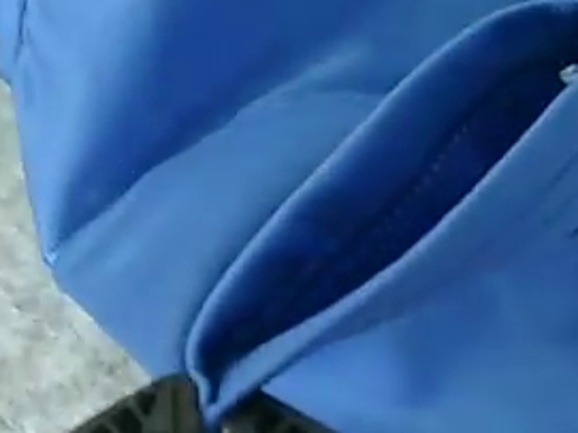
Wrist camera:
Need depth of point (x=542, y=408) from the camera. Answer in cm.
21.8
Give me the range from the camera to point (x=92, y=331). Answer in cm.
24.6
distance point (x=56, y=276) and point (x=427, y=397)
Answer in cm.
8.8
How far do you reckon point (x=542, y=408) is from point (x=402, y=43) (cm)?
8.8
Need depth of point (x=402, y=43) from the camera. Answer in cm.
21.4
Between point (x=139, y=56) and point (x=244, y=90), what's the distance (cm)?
2.4
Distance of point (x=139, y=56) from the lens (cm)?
20.1
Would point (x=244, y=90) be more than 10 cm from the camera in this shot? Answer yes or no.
yes
